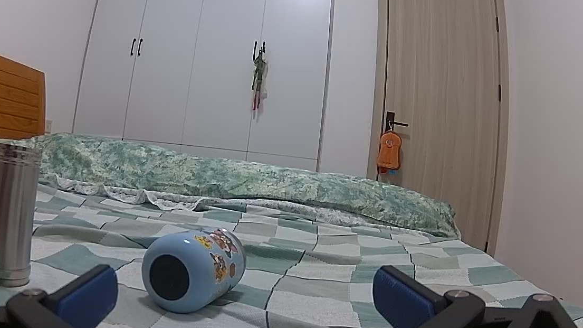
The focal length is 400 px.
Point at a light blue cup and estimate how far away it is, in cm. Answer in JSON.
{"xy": [193, 272], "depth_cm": 35.9}
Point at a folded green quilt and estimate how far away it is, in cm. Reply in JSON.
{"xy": [246, 177], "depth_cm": 122.8}
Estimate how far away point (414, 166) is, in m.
2.213
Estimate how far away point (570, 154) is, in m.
1.434
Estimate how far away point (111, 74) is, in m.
2.573
